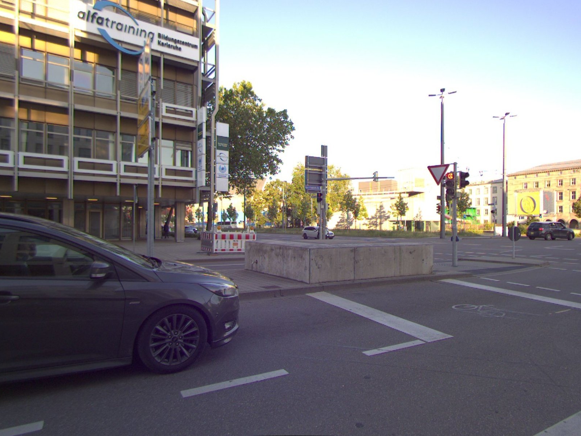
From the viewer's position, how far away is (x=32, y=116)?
20882 mm

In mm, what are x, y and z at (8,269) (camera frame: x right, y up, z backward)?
(-2774, -484, -3563)

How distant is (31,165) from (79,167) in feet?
8.07

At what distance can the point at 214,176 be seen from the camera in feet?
90.6

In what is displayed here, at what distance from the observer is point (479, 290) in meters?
7.42

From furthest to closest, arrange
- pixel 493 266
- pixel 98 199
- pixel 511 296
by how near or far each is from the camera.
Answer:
pixel 98 199, pixel 493 266, pixel 511 296

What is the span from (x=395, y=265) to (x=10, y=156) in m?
21.2

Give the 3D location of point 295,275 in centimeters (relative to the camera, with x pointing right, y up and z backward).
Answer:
(12, -124, -799)

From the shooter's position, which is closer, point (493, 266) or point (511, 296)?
point (511, 296)

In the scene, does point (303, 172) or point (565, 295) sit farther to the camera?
point (303, 172)

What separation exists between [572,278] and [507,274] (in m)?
1.54

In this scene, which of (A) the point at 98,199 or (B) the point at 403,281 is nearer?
(B) the point at 403,281

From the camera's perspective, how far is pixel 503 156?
4372 centimetres

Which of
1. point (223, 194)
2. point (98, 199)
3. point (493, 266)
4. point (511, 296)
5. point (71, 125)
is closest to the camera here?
point (511, 296)

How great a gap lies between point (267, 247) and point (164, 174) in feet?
55.4

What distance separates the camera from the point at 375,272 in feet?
28.1

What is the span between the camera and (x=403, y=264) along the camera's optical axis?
8993mm

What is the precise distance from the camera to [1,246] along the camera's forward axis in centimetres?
359

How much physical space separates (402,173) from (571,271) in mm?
71029

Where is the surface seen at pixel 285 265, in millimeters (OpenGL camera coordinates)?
(-111, -1074, -8504)

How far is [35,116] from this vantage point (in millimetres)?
21014

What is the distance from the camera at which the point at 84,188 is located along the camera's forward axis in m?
22.3

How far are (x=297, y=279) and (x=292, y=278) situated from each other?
0.29 meters
